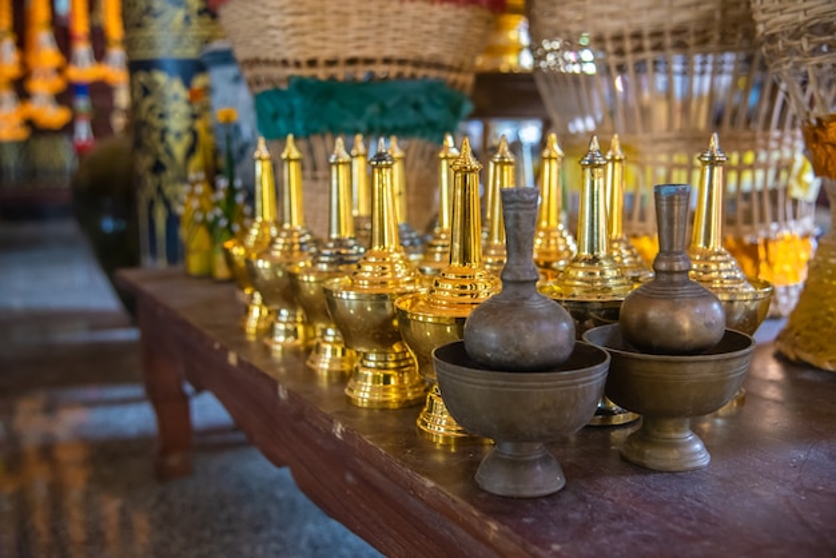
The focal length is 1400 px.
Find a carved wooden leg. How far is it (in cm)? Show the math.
Location: (166, 405)
Edges: (140, 306), (179, 475)
Apparent size = √((179 − 140)² + (475 − 306)²) = 173 px
Actual size ≈ 19.2 cm
Depth = focal length × actual size ÷ apparent size = 1400 × 19.2 ÷ 173 = 155.4 cm
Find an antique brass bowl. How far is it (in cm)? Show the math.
Location: (521, 414)
Edges: (450, 413), (593, 413)
Apparent size = 593 − 450 = 143 px
Actual size ≈ 7.6 cm
Depth = focal length × actual size ÷ apparent size = 1400 × 7.6 ÷ 143 = 74.4 cm
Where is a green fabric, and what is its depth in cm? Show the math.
Location: (362, 110)
Edges: (255, 110), (472, 107)
Apparent size = √((472 − 255)² + (110 − 107)²) = 217 px
Actual size ≈ 20.2 cm
Depth = focal length × actual size ÷ apparent size = 1400 × 20.2 ÷ 217 = 130.3 cm
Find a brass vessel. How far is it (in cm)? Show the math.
Location: (449, 295)
Edges: (428, 434), (468, 140)
Apparent size = √((468 − 428)² + (434 − 140)²) = 297 px
Actual size ≈ 18.2 cm
Depth = focal length × actual size ÷ apparent size = 1400 × 18.2 ÷ 297 = 85.8 cm
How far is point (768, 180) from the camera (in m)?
1.183
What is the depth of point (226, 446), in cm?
170.5
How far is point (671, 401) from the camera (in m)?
0.773
